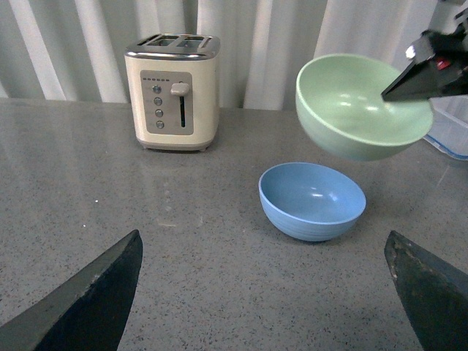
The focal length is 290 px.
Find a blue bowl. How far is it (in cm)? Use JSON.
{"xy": [314, 201], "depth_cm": 41.5}
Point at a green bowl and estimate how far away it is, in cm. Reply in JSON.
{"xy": [357, 110], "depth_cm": 37.5}
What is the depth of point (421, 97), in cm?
32.7
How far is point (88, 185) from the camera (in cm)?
45.5
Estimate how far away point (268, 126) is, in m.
0.70
